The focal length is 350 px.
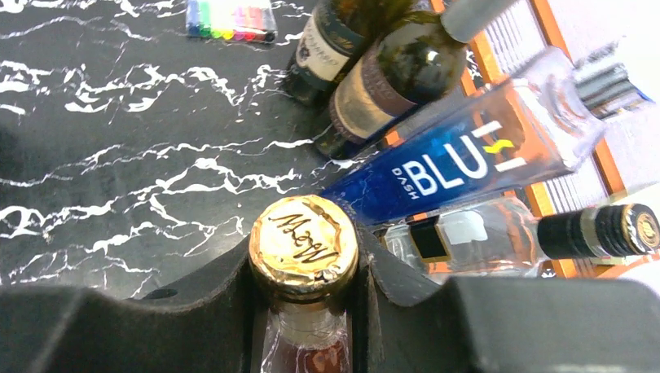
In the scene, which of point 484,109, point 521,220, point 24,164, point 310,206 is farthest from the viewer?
point 24,164

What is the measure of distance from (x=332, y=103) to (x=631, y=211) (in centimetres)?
25.3

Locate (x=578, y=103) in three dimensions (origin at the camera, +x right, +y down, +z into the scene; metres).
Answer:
(0.120, -0.040, 0.169)

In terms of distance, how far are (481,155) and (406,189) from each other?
8.1cm

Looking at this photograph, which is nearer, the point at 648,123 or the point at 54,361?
the point at 54,361

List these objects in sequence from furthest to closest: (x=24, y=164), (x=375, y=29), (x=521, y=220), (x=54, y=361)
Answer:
1. (x=24, y=164)
2. (x=375, y=29)
3. (x=521, y=220)
4. (x=54, y=361)

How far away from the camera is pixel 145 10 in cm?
39.0

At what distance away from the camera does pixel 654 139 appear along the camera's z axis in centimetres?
47.2

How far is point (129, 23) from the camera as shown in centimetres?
38.1

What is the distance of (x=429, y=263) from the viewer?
0.296 metres

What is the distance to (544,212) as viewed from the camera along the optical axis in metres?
0.329

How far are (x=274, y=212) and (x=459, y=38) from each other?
0.201 meters

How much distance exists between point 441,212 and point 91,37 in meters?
0.387

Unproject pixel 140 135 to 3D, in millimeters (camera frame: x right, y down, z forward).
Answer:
(-194, -52, 360)

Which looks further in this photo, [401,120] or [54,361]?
[401,120]

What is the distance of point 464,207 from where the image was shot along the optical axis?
0.267 m

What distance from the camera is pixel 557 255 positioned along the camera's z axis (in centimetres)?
21.5

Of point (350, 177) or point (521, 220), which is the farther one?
point (350, 177)

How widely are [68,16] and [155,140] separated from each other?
0.154m

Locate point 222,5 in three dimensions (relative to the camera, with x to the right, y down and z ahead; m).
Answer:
(-0.126, -0.214, 0.414)

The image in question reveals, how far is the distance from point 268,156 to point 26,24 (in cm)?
26.6

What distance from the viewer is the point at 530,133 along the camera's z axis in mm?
183

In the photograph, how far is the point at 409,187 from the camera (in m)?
0.280
